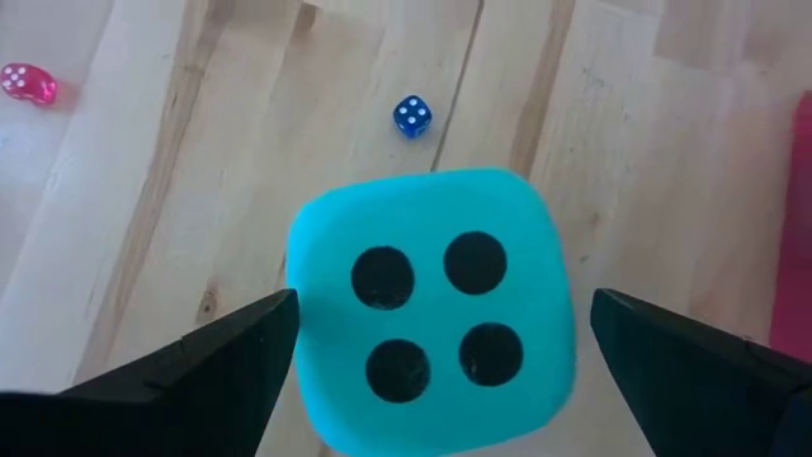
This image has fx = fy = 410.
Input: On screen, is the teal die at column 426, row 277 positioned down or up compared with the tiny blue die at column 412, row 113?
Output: down
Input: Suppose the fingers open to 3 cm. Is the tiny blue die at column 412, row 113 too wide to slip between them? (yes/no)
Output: no
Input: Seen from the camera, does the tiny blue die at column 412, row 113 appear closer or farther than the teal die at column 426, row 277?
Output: farther
